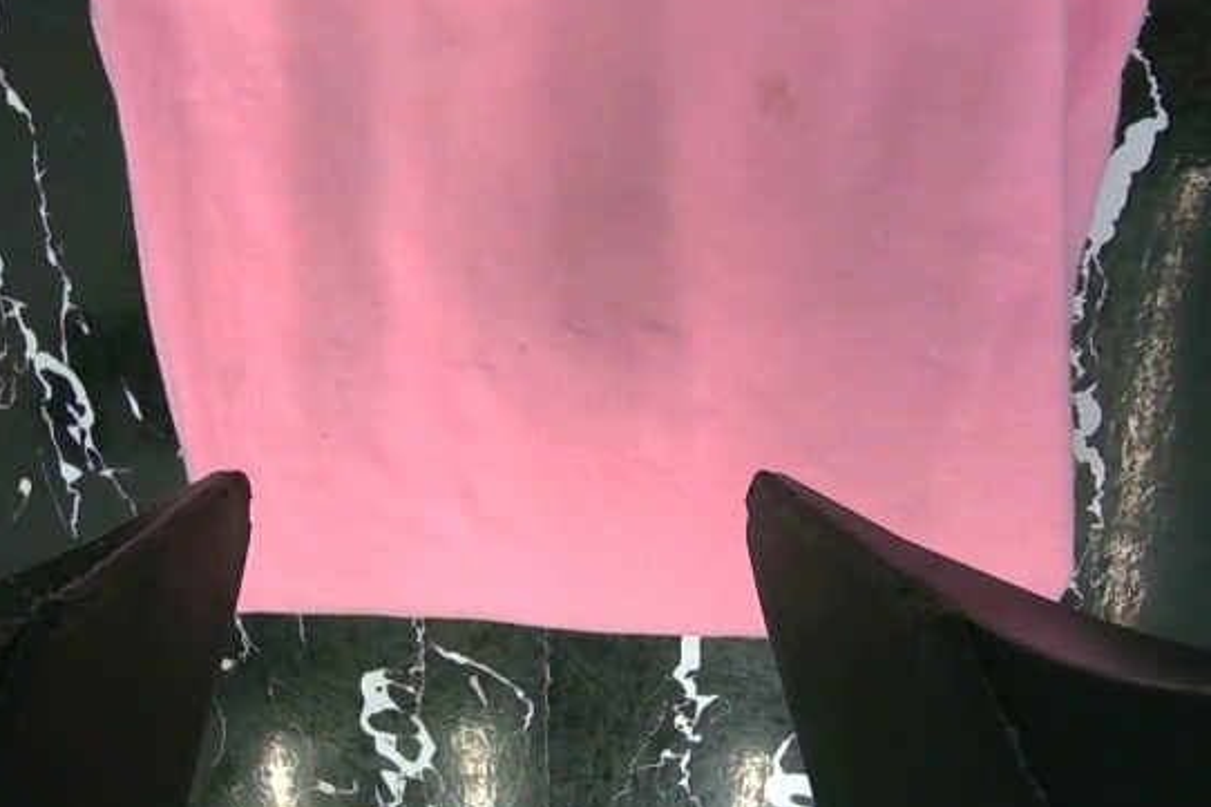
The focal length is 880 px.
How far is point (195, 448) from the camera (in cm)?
23.7
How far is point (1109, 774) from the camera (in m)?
0.06
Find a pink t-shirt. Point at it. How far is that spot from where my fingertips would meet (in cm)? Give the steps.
Where the fingertips would meet: at (494, 497), depth ~ 14.9 cm
Pink t-shirt: at (593, 182), depth ~ 18.3 cm
Ahead = object depth - fingertip depth = 18.3 - 14.9 = 3.4 cm
Right of the fingertips ~ 2.0 cm
Down from the fingertips ~ -6.1 cm
Distance = sqrt(ahead**2 + right**2 + down**2) = sqrt(3.4**2 + 2.0**2 + (-6.1)**2) = 7.3 cm
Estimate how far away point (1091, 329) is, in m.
0.20
